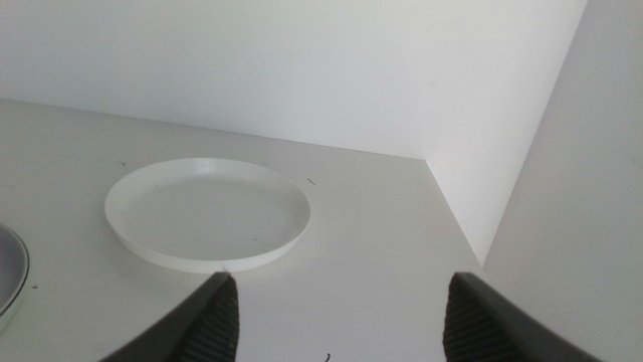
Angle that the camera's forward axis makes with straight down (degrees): 64
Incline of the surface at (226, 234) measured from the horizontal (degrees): 1
